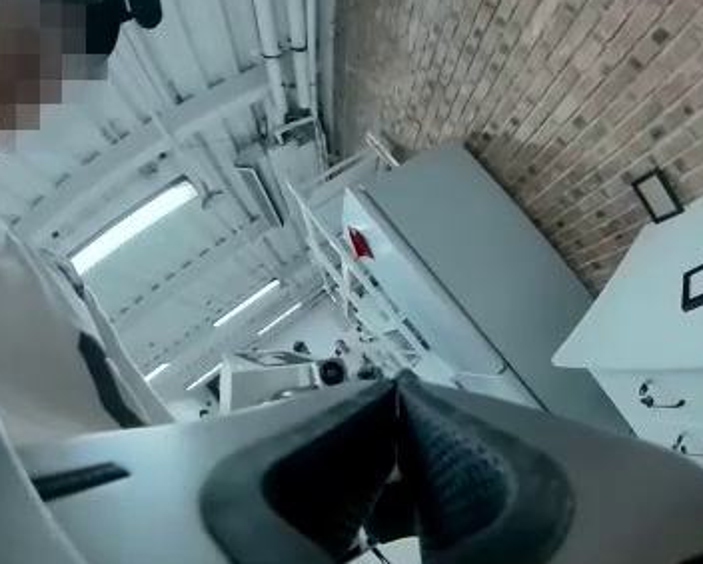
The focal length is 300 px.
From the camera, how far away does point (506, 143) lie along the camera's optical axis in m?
1.017

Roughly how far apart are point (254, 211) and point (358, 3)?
2712mm

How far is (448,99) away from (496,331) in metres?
0.998

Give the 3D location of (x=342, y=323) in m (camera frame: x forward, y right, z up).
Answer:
(4.915, -0.150, -0.658)

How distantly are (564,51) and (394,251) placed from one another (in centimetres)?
86.4

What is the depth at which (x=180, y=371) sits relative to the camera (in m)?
4.787

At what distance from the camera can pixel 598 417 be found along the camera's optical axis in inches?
36.19

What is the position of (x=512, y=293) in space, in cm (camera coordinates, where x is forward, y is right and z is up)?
(101.9, 58.8, -5.3)

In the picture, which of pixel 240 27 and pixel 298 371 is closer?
pixel 298 371

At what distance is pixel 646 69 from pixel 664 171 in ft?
0.992

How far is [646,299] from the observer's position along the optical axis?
1.544ft

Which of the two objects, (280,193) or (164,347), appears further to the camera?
(164,347)

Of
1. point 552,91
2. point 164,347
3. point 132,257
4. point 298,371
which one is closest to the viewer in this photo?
point 298,371

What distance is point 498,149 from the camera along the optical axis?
1077 mm

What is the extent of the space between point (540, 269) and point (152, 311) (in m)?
4.029

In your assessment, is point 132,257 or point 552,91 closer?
point 552,91

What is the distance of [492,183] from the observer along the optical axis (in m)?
1.125

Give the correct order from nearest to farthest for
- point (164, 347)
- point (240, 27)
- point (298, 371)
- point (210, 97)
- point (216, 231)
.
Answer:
point (298, 371) < point (240, 27) < point (210, 97) < point (216, 231) < point (164, 347)

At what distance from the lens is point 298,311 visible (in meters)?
4.923

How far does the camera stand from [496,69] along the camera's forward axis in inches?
32.50

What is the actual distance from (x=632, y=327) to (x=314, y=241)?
2168 mm

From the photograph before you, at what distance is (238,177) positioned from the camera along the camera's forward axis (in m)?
2.823

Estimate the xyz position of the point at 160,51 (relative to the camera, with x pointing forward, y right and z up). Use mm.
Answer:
(1333, -1167, 1265)
